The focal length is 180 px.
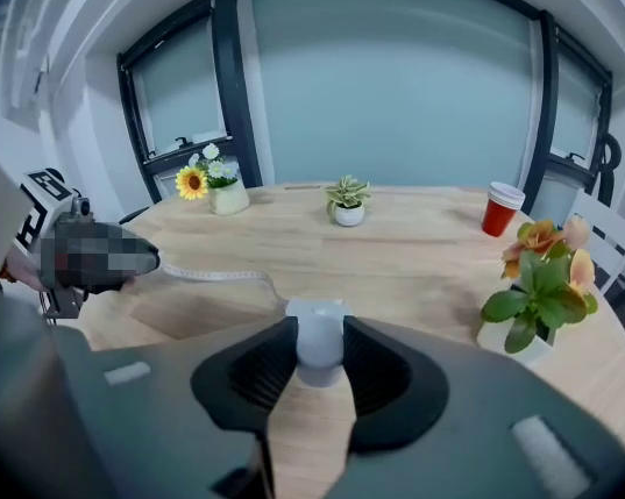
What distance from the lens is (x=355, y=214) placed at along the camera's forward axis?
0.317 metres

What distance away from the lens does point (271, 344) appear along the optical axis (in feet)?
0.272

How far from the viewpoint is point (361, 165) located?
0.803 m

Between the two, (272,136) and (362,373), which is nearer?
(362,373)

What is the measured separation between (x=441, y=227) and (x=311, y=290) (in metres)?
0.295

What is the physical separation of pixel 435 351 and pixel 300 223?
33.7 cm

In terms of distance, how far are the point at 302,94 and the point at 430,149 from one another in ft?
2.229

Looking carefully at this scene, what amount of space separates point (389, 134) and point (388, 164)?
0.495ft

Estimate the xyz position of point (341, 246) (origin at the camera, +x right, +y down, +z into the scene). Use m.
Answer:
(0.051, -0.006, 0.300)

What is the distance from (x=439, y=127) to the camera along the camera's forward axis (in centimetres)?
59.4

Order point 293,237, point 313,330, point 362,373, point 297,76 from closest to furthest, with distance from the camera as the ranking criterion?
point 362,373 < point 313,330 < point 293,237 < point 297,76

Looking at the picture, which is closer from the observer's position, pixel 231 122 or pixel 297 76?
pixel 297 76

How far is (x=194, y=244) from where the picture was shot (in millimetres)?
350

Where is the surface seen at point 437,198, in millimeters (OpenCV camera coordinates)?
(349, -137, 409)

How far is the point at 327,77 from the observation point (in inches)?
21.97

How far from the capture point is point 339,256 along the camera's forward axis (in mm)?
280

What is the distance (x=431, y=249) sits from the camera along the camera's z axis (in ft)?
0.866

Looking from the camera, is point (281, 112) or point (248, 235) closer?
point (248, 235)

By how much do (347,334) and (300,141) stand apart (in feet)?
2.966

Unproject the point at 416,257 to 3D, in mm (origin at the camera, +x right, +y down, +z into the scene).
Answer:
(166, 16, 256)

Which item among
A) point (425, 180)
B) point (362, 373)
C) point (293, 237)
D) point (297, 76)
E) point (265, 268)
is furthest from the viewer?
point (425, 180)

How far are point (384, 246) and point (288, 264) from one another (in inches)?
6.53

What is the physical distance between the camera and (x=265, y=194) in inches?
21.09
